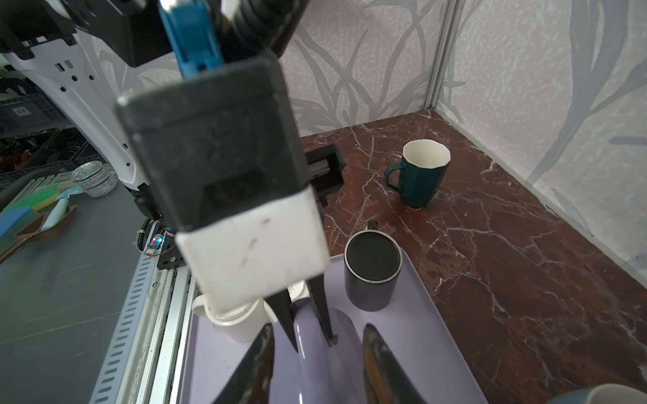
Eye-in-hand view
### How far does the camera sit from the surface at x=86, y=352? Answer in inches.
About 14.4 inches.

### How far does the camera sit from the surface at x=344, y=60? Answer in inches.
About 25.9 inches.

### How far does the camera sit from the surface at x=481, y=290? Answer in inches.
About 14.5 inches.

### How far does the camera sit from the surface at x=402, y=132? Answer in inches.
About 26.5 inches.

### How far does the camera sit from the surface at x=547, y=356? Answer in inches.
About 12.0 inches.

